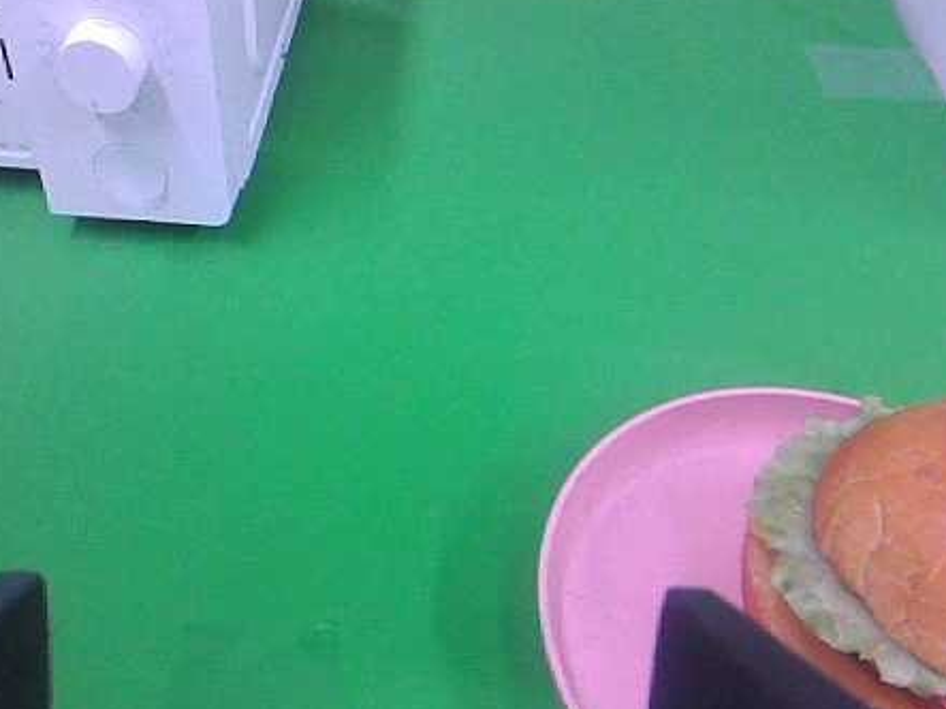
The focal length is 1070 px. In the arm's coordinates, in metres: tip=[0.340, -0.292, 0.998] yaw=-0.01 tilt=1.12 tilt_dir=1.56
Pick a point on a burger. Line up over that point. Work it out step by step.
Burger: at (927, 554)
Where the gripper would land: below the image
Error right in the image ≈ 0.178 m
Error up in the image ≈ 0.124 m
Image right, in the arm's axes = (cos(yaw), sin(yaw)) = (cos(-0.01), sin(-0.01)) = (1.000, -0.010)
Image up, in the arm's axes = (-sin(yaw), cos(yaw)) = (0.010, 1.000)
Move = error right × image right + error up × image up = 0.178 × (1.000, -0.010) + 0.124 × (0.010, 1.000) = (0.179, 0.122) m
Target = tip + move = (0.340, -0.292) + (0.179, 0.122) = (0.519, -0.170) m
Length of the move = √(0.179² + 0.122²) = 0.217 m
Lined up before the move (within 0.02 m)? 0.217 ≥ 0.02, so no
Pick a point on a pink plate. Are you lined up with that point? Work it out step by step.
Pink plate: at (639, 545)
Where the gripper would land: below the image
Error right in the image ≈ 0.116 m
Error up in the image ≈ 0.178 m
Image right, in the arm's axes = (cos(yaw), sin(yaw)) = (cos(-0.01), sin(-0.01)) = (1.000, -0.010)
Image up, in the arm's axes = (-sin(yaw), cos(yaw)) = (0.010, 1.000)
Move = error right × image right + error up × image up = 0.116 × (1.000, -0.010) + 0.178 × (0.010, 1.000) = (0.118, 0.177) m
Target = tip + move = (0.340, -0.292) + (0.118, 0.177) = (0.458, -0.115) m
Length of the move = √(0.118² + 0.177²) = 0.213 m
Lined up (within 0.02 m)? 0.213 ≥ 0.02, so no
